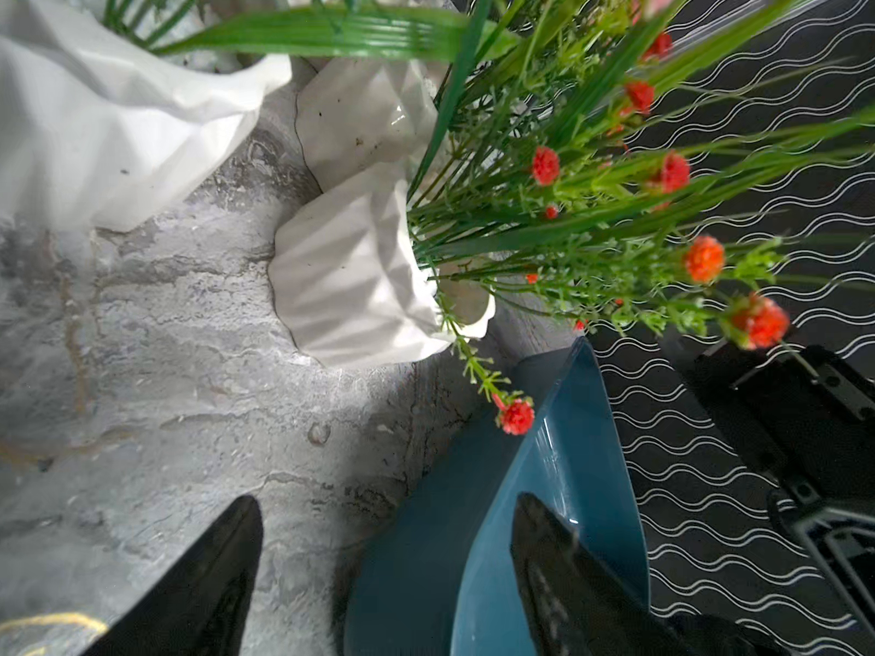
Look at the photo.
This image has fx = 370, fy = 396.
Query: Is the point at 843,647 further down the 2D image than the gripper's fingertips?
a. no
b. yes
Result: b. yes
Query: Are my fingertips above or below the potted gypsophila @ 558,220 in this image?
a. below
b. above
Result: a. below
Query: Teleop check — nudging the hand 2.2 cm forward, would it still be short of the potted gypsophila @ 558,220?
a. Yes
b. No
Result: a. Yes
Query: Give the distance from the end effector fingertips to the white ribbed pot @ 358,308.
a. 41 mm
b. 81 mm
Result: b. 81 mm
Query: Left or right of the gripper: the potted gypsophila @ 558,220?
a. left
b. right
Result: b. right
